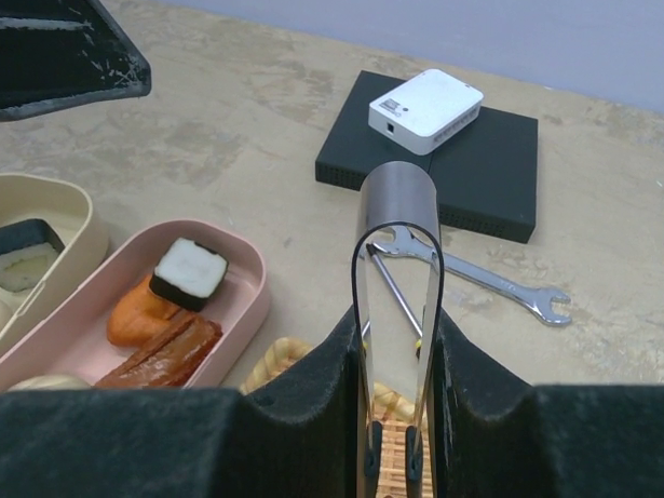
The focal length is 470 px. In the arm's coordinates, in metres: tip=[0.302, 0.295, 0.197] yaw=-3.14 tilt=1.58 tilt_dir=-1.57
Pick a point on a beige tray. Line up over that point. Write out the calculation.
Beige tray: pixel (389, 398)
Spot straight below the gripper: (372, 496)
Gap right in the image ≈ 0.006 m
Gap up in the image ≈ 0.043 m
Image right, in the arm's axes = (cos(yaw), sin(yaw)) = (cos(-3.14), sin(-3.14)) = (-1.000, -0.002)
Image up, in the arm's axes = (-sin(yaw), cos(yaw)) = (0.002, -1.000)
Move = gap right · image right + gap up · image up = 0.006 · (-1.000, -0.002) + 0.043 · (0.002, -1.000) = (-0.006, -0.043) m
Target = tip + move = (0.302, 0.295) + (-0.006, -0.043) = (0.296, 0.252) m
Length of the move = √((-0.006)² + (-0.043)²) = 0.043 m
Lined up before moving (within 0.02 m)? 0.043 ≥ 0.02, so no
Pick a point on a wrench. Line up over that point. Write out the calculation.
Wrench: pixel (536, 297)
Spot straight below the gripper: (372, 496)
Gap right in the image ≈ 0.123 m
Gap up in the image ≈ 0.145 m
Image right, in the arm's axes = (cos(yaw), sin(yaw)) = (cos(-3.14), sin(-3.14)) = (-1.000, -0.002)
Image up, in the arm's axes = (-sin(yaw), cos(yaw)) = (0.002, -1.000)
Move = gap right · image right + gap up · image up = 0.123 · (-1.000, -0.002) + 0.145 · (0.002, -1.000) = (-0.123, -0.145) m
Target = tip + move = (0.302, 0.295) + (-0.123, -0.145) = (0.179, 0.150) m
Length of the move = √((-0.123)² + (-0.145)²) = 0.190 m
Lined up before moving (within 0.02 m)? 0.190 ≥ 0.02, so no
